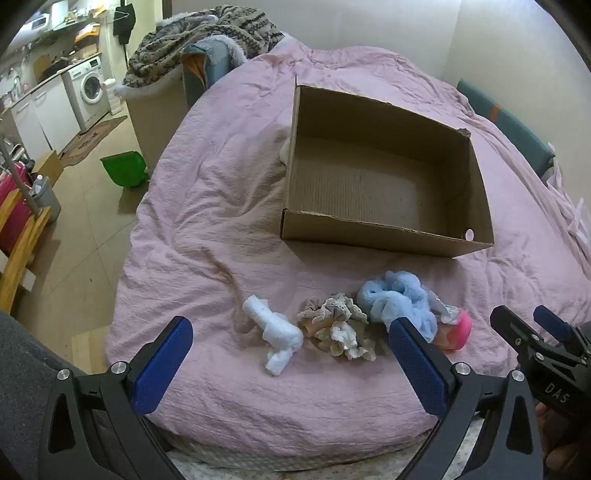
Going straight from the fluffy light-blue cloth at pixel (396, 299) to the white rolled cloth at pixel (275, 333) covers 113 mm.
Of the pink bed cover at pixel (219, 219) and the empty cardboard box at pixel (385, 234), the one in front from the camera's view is the empty cardboard box.
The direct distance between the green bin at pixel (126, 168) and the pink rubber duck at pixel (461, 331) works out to 1280 mm.
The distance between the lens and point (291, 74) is 771 mm.
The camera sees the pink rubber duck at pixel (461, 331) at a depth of 192 mm.
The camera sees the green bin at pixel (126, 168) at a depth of 868 mm.
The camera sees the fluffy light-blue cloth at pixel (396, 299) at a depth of 194 mm.
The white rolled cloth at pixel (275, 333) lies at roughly 192 mm from the camera.
